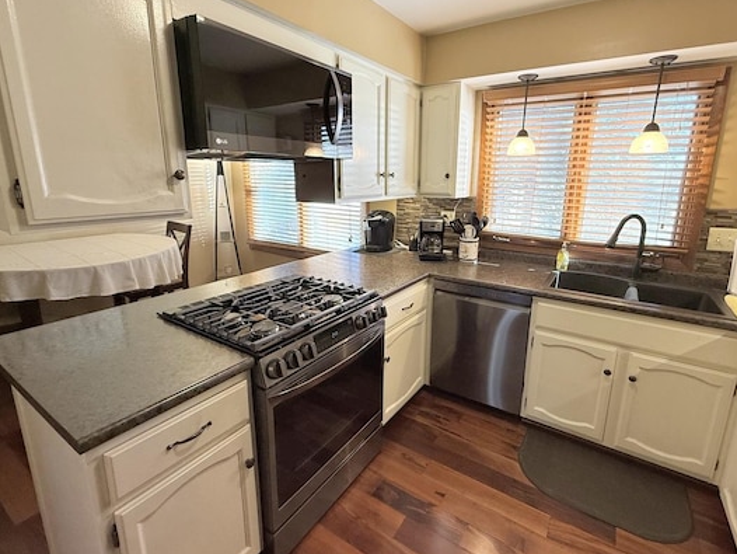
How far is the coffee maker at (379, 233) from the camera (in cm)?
261.7
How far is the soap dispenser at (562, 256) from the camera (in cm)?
223.8
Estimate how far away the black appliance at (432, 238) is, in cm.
247.5
